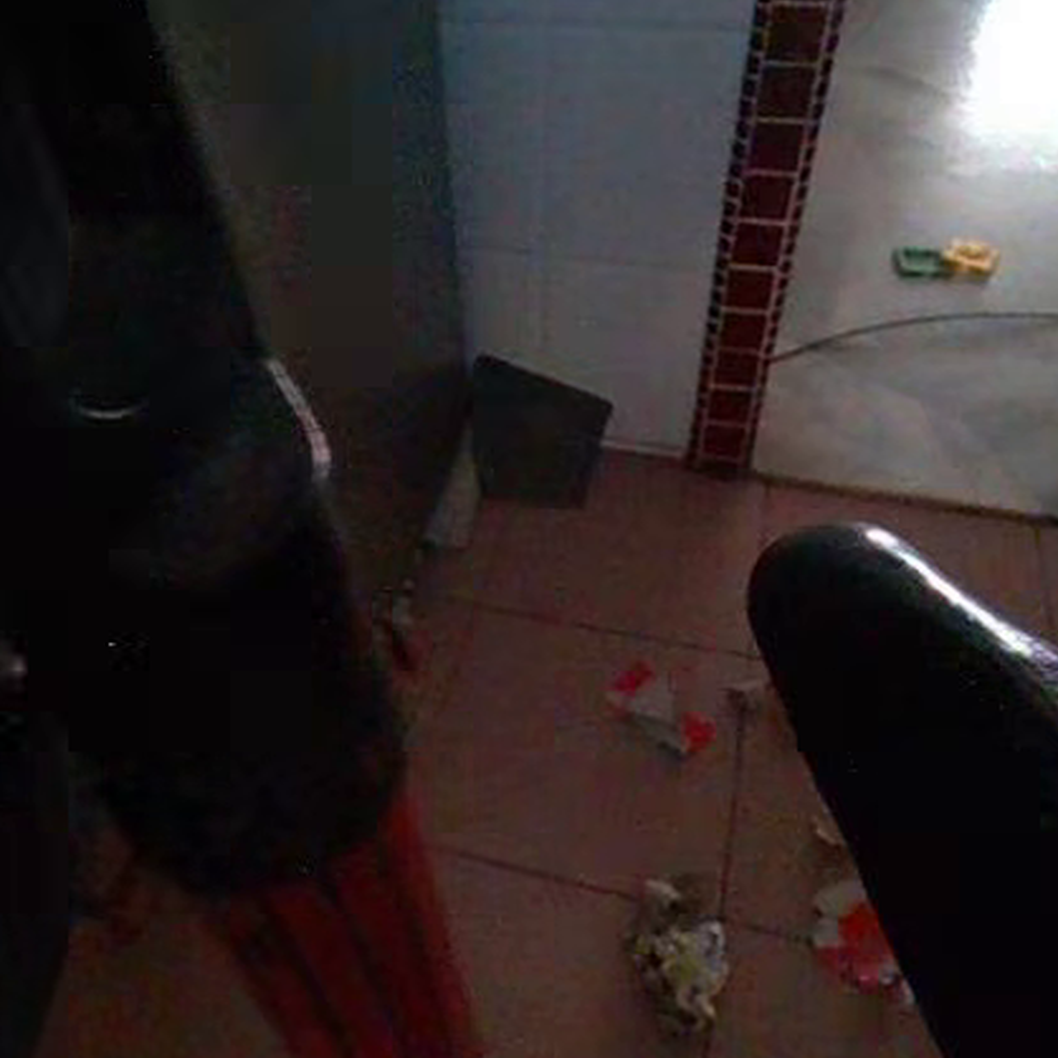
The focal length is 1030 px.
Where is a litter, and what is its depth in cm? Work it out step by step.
Pixel: (677, 947)
Edges: (678, 887), (678, 1033)
Apparent size = 1033 - 887 = 146 px
Actual size: about 11.2 cm
Depth = focal length * actual size / apparent size = 1030 * 11.2 / 146 = 79.0 cm
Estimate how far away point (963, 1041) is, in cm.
7.2
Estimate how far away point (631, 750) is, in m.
0.951
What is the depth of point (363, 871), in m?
0.086
